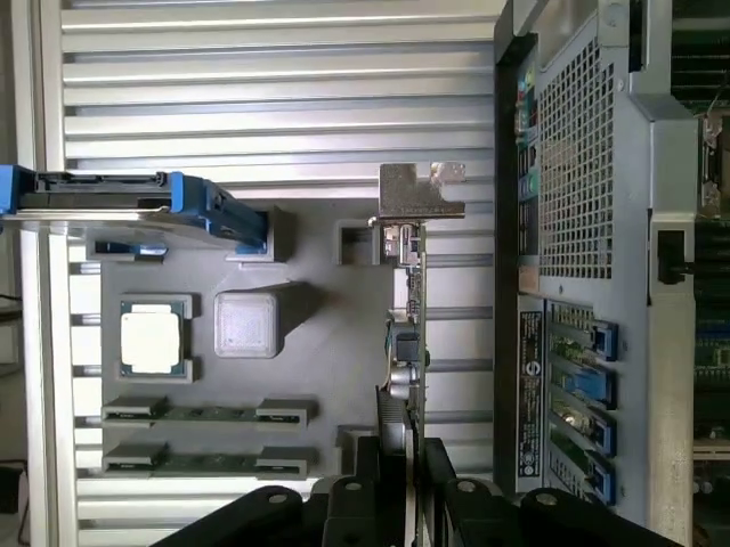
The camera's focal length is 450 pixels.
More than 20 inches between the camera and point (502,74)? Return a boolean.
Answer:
False
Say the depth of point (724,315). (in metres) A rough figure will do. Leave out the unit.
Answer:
0.31
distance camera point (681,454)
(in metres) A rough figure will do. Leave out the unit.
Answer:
0.16
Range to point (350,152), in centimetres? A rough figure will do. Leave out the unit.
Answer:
34
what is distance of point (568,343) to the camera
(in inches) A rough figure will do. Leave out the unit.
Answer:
12
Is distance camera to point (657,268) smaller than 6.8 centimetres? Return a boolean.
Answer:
False
